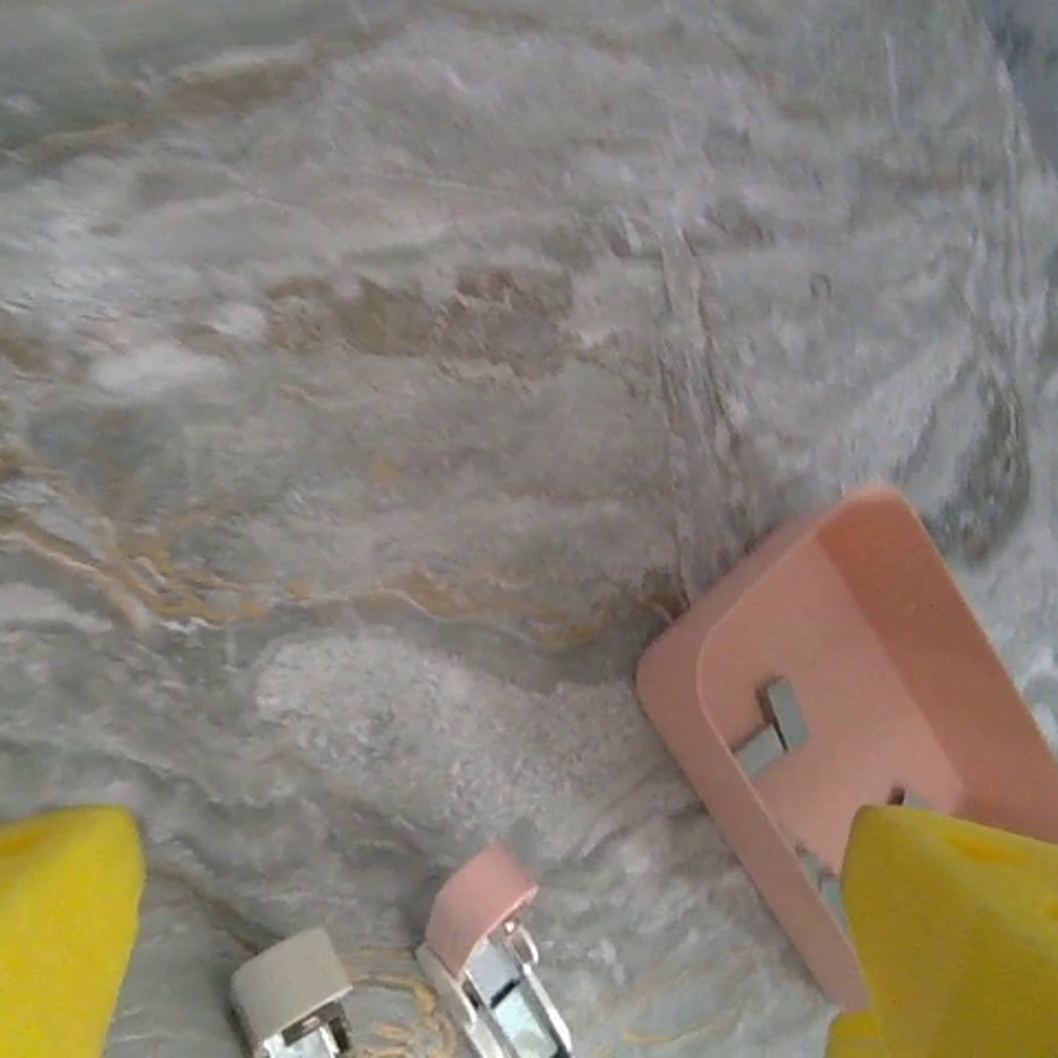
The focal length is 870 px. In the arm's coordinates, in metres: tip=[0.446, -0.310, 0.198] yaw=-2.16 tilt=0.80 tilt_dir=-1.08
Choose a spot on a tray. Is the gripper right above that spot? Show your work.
Tray: at (900, 651)
Going straight down, the gripper lands at: (227, 783)
Offset right in the image ≈ 0.274 m
Offset up in the image ≈ 0.049 m
Image right, in the arm's axes = (cos(yaw), sin(yaw)) = (cos(-2.16), sin(-2.16)) = (-0.556, -0.831)
Image up, in the arm's axes = (-sin(yaw), cos(yaw)) = (0.831, -0.556)
Move = offset right × image right + offset up × image up = 0.274 × (-0.556, -0.831) + 0.049 × (0.831, -0.556) = (-0.112, -0.255) m
Goal = tip + move = (0.446, -0.310) + (-0.112, -0.255) = (0.334, -0.565) m
Length of the move = √((-0.112)² + (-0.255)²) = 0.279 m
Lined up (within 0.02 m)? 0.279 ≥ 0.02, so no
